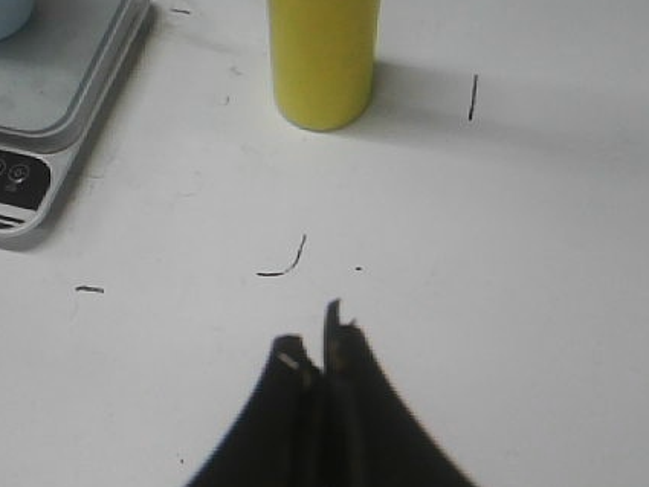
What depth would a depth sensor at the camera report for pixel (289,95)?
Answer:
Pixel (289,95) sits about 44.8 centimetres away.
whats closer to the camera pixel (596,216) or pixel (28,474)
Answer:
Pixel (28,474) is closer.
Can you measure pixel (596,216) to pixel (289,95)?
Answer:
They're about 19.4 centimetres apart.
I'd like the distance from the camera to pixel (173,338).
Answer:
40.2 centimetres or so.
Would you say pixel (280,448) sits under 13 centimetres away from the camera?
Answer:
Yes.
